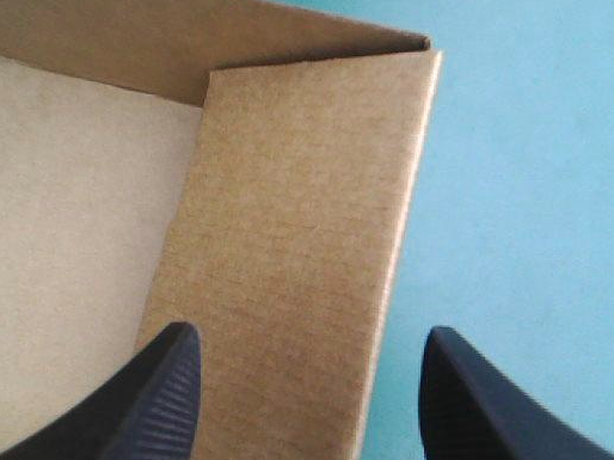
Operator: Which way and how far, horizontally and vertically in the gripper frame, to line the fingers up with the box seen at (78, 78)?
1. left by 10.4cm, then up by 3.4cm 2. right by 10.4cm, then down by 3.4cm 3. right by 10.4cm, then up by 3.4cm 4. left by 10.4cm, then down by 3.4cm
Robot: 1
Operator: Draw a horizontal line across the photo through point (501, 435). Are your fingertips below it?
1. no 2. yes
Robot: 1
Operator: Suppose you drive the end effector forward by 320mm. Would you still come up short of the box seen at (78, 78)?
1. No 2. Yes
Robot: 1
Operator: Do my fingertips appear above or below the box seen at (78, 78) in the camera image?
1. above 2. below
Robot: 2
